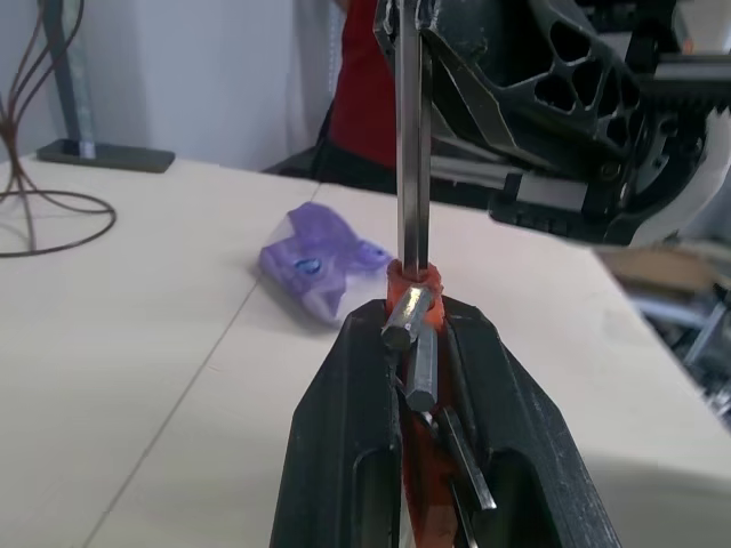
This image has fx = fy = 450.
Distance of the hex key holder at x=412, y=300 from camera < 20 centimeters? Yes.
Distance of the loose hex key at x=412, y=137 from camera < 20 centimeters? Yes.
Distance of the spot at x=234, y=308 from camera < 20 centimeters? No.
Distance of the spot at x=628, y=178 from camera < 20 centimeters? Yes.
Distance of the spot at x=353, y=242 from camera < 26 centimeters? No.
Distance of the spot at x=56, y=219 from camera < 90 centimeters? Yes.
